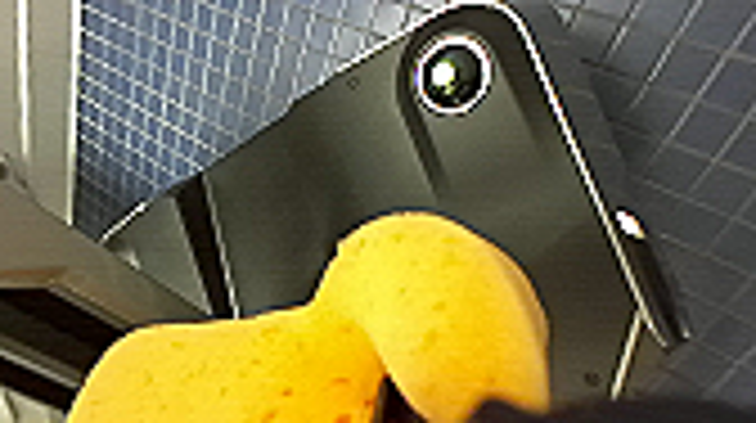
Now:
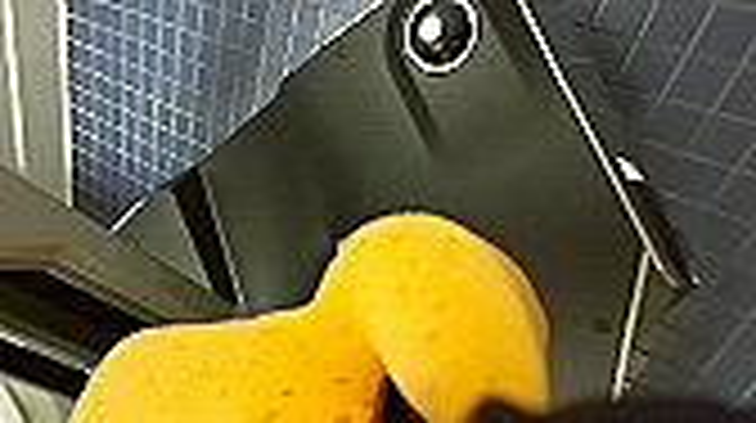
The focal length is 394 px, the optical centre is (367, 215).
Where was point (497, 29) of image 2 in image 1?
[510, 81]
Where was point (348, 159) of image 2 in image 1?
[352, 187]
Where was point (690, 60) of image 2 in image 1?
[699, 107]
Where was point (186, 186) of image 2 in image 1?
[190, 193]
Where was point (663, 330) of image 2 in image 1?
[654, 371]
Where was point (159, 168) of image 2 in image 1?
[161, 164]
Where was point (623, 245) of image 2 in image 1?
[616, 302]
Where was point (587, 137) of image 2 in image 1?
[587, 189]
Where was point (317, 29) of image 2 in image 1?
[330, 41]
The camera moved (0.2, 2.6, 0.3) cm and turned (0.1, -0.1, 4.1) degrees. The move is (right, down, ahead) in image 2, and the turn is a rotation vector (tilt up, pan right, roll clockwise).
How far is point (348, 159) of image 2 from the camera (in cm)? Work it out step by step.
Match in image 1: (352, 187)
Lens distortion: small
Corrected for the turn = (352, 187) rotated by (-0.1, 0.1, -4.1) degrees = (351, 189)
Parallax in y = 189 - 159 = 30 px
Pixels from centre = 189 - 215 = -26 px
Depth = (focal length · move down - pixels from centre · move ahead) / parallax = (394 · 2.6 - (-26) · 0.3) / 30 = (1024.4 - (-7.8)) / 30 = 1032.2 / 30 = 34.4 cm
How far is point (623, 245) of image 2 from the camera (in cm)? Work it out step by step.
Match in image 1: (616, 302)
Lens distortion: small
Corrected for the turn = (616, 302) rotated by (-0.1, 0.1, -4.1) degrees = (623, 285)
Parallax in y = 285 - 245 = 40 px
Pixels from centre = 285 - 215 = 70 px
Depth = (focal length · move down - pixels from centre · move ahead) / parallax = (394 · 2.6 - 70 · 0.3) / 40 = (1024.4 - 21) / 40 = 1003.4 / 40 = 25.1 cm
